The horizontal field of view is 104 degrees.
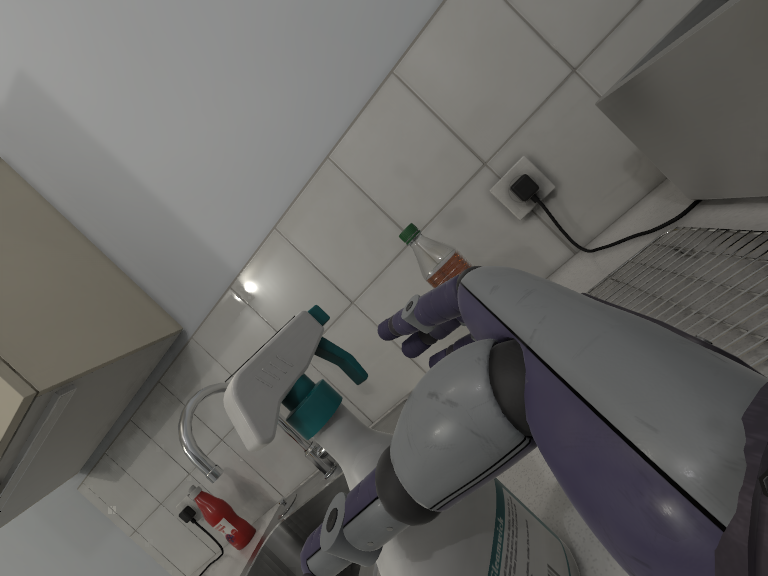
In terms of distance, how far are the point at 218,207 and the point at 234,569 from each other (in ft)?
2.99

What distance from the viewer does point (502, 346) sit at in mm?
82

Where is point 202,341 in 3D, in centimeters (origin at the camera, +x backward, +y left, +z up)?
(-82.3, 49.4, -14.6)

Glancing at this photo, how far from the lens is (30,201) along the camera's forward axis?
0.78 metres

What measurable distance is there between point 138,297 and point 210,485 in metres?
0.62

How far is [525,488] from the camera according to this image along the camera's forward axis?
29.6cm

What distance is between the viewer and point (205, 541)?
1019 millimetres

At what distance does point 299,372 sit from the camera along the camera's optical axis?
19.1 cm

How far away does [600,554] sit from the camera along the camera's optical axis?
21.2cm

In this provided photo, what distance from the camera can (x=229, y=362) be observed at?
0.82 meters

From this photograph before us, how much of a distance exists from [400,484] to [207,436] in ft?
3.43

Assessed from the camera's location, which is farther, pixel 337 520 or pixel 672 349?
pixel 337 520

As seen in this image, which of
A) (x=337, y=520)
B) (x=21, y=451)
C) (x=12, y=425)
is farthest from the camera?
(x=21, y=451)

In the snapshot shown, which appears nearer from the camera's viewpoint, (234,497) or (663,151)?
(663,151)

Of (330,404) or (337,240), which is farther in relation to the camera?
(337,240)

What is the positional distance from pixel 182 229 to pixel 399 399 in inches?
27.12

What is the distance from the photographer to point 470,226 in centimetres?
62.2

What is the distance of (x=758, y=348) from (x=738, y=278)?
0.09m

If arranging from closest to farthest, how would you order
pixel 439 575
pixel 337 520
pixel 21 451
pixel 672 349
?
pixel 672 349 → pixel 337 520 → pixel 439 575 → pixel 21 451

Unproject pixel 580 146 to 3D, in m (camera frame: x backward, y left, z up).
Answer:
(-0.553, -0.359, 0.259)

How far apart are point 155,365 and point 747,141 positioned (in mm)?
1215

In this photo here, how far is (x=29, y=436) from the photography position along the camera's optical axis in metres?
0.62

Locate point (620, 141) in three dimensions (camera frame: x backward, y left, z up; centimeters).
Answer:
(-54.0, -42.2, 26.1)
